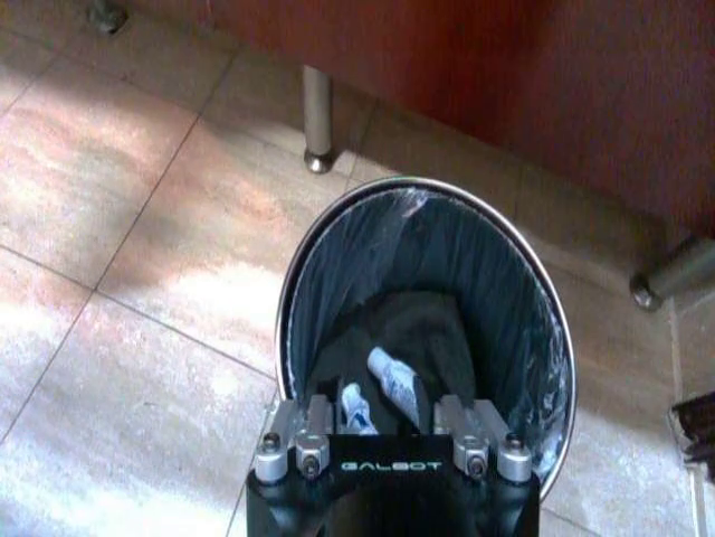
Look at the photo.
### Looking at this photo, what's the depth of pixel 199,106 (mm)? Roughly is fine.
The camera is 694 mm from pixel 199,106.

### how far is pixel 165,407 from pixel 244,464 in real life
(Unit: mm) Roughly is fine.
About 126 mm apart.

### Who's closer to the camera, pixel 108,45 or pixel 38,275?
Pixel 38,275 sits closer.

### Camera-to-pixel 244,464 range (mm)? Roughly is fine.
488 mm.

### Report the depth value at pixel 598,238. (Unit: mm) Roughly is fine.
Maybe 667 mm.

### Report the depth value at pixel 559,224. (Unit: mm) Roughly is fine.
It's about 672 mm away.

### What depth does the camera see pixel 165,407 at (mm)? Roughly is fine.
503 mm.

